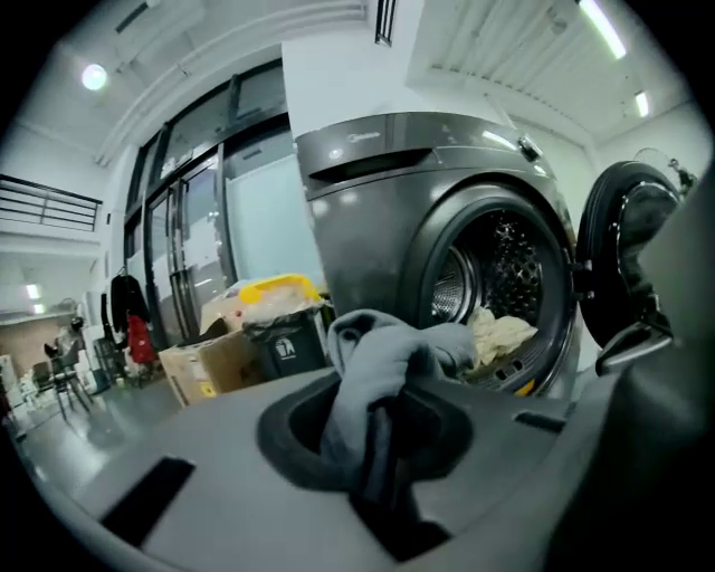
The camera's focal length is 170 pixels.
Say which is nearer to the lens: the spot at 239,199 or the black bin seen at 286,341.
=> the black bin seen at 286,341
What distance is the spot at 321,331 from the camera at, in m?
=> 0.85 m
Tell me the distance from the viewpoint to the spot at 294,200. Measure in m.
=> 1.43 m
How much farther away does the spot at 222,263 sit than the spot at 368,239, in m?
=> 1.18 m
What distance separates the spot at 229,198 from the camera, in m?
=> 1.44 m
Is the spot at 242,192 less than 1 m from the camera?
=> no
